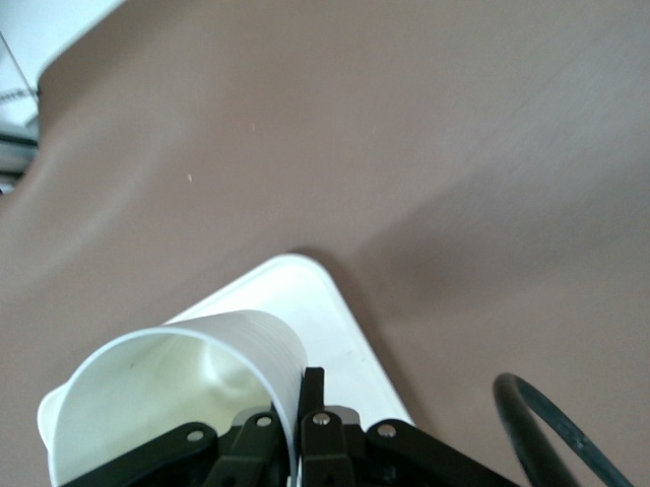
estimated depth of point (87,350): 34.7 centimeters
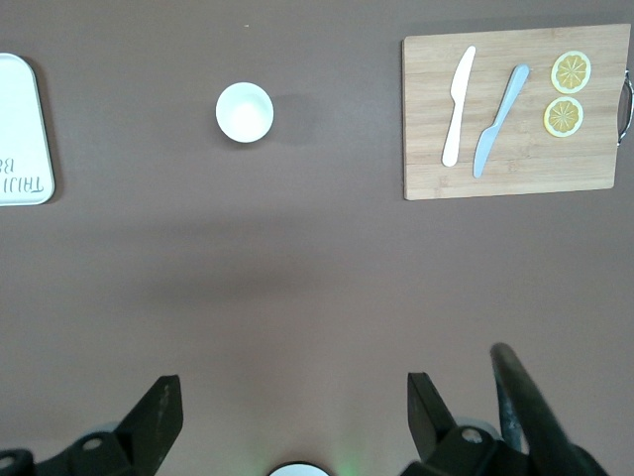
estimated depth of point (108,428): 69.1 centimeters
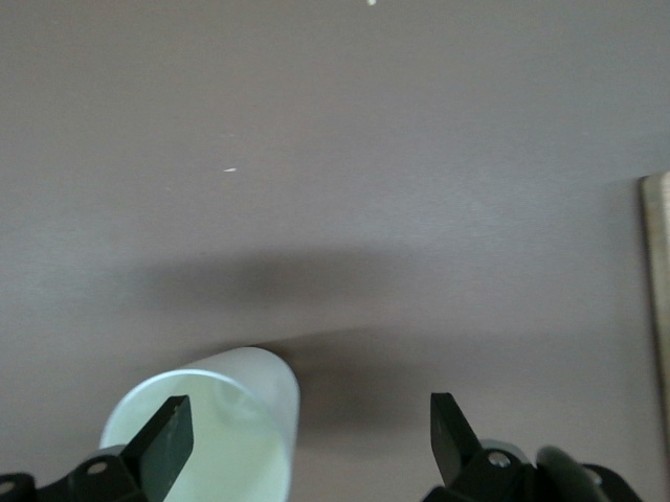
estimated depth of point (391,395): 22.9 centimeters
